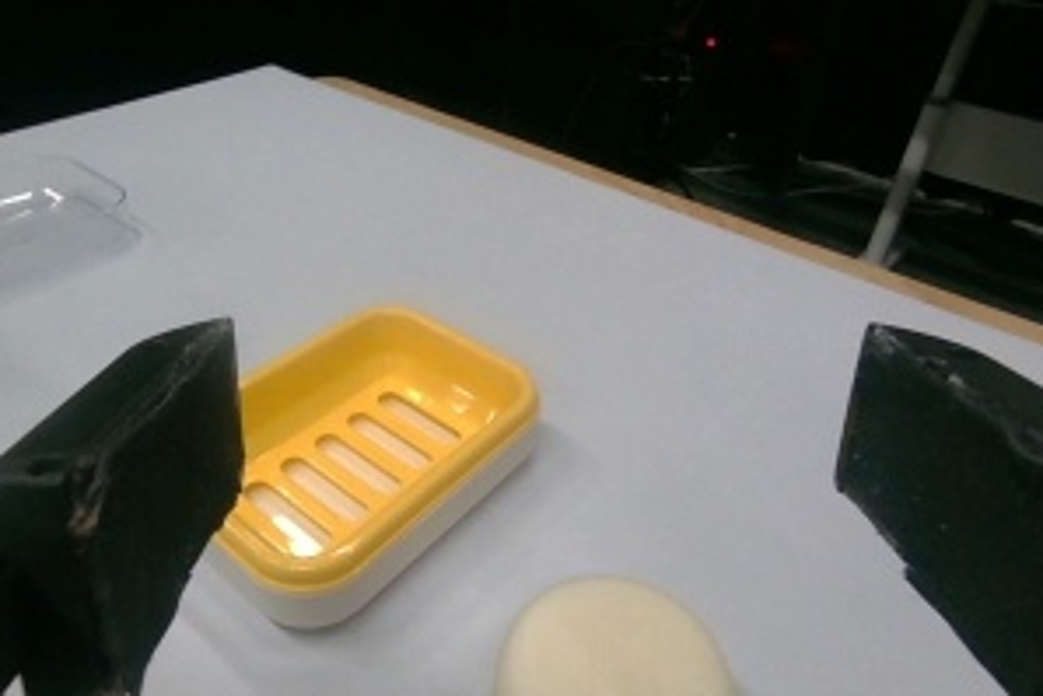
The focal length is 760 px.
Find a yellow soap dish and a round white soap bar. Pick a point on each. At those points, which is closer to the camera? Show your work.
Yellow soap dish: at (390, 414), depth ~ 31.7 cm
Round white soap bar: at (610, 669), depth ~ 20.1 cm
Compare the depths: 20.1 < 31.7
Answer: round white soap bar
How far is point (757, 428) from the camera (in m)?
0.34
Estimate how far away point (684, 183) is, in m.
2.02
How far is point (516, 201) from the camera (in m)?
0.51
